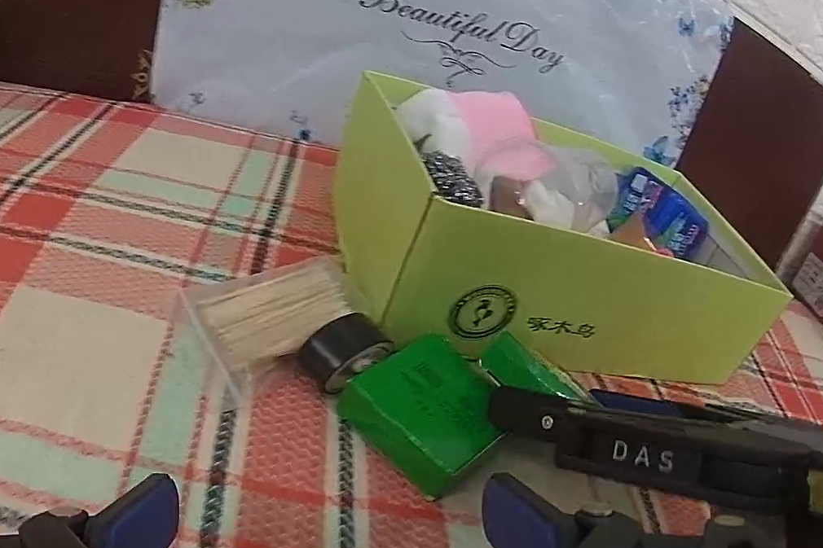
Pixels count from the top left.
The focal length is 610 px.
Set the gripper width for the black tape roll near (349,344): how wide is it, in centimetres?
Best guess: 2.4 centimetres.
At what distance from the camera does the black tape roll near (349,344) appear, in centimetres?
Close to 25.3 centimetres.
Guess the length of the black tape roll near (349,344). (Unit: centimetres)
Approximately 3.6 centimetres.
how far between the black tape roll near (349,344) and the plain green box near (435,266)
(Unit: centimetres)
5.1 centimetres or so.
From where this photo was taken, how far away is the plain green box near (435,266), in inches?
I'd say 10.3 inches.
